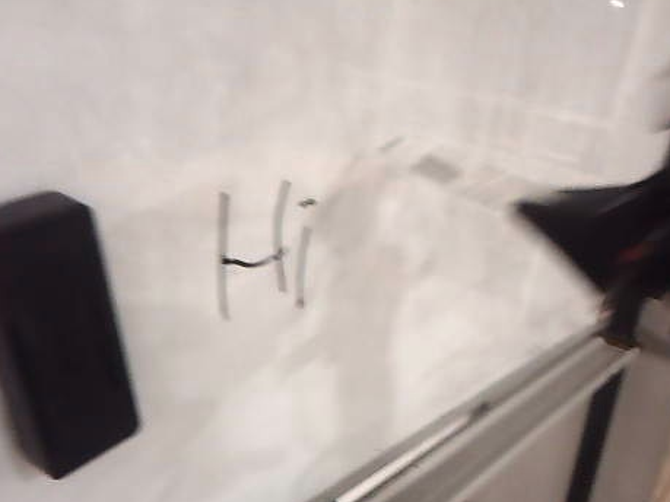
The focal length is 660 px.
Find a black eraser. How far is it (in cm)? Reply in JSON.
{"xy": [40, 327], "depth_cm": 27.6}
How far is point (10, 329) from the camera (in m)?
0.27
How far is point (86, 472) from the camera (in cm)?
35.7
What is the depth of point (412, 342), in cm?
59.1
